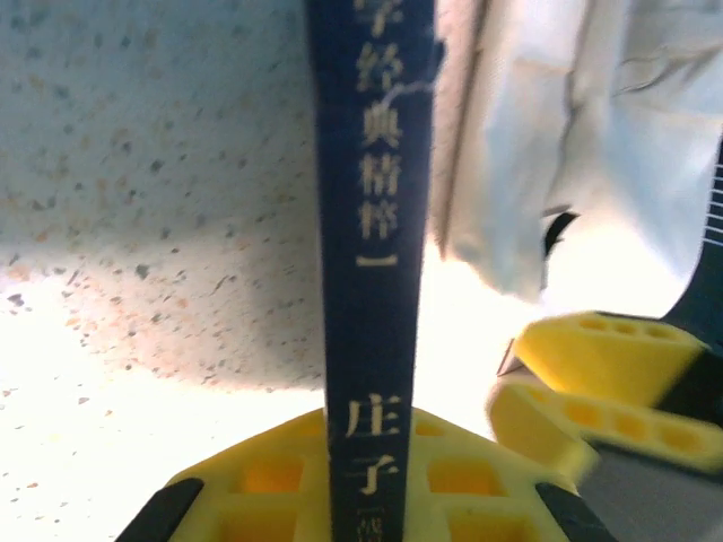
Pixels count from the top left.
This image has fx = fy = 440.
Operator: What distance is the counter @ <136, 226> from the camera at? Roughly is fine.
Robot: 4in
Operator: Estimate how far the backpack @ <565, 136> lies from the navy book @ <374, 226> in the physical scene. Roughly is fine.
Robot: 8in
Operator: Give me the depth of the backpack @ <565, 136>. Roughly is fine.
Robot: 8in
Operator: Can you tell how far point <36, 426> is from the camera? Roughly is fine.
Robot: 5in
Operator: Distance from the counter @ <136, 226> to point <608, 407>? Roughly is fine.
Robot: 6in
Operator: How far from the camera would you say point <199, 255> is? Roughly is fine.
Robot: 5in
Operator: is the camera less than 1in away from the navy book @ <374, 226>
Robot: no
